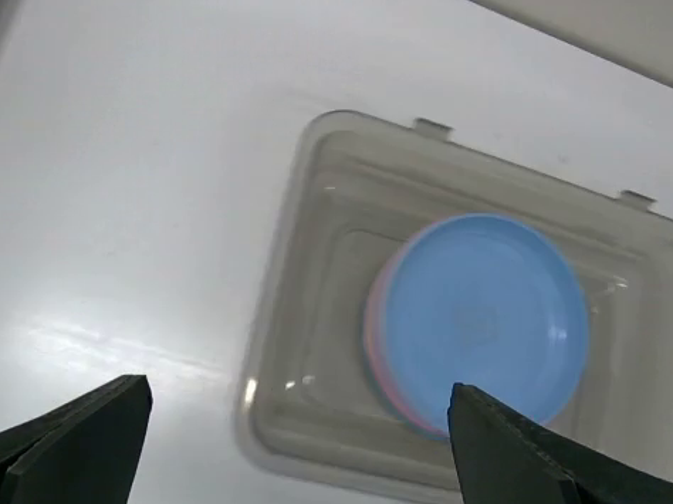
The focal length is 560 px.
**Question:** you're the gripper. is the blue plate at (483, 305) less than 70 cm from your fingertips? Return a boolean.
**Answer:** True

